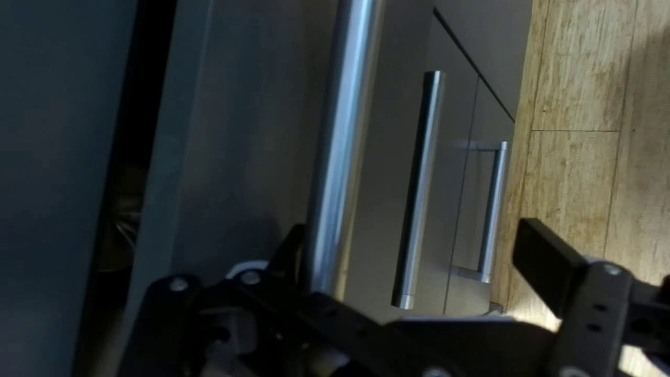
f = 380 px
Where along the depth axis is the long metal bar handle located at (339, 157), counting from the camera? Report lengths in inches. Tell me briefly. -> Roughly 5.2 inches from the viewpoint.
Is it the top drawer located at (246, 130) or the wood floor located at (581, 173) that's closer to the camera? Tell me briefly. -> The top drawer is closer to the camera.
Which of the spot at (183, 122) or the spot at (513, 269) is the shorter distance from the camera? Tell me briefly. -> The closer one is the spot at (183, 122).
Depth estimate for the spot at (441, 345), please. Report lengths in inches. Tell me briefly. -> That's 3.4 inches.
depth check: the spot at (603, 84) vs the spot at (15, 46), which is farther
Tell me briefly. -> The spot at (603, 84) is further.
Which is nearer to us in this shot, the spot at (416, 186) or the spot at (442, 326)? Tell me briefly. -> Pretty sure it's the spot at (442, 326).
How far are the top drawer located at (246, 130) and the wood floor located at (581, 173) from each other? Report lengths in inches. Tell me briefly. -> Best guess: 28.5 inches.
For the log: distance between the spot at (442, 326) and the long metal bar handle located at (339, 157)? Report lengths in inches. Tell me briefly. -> Around 2.5 inches, point to point.
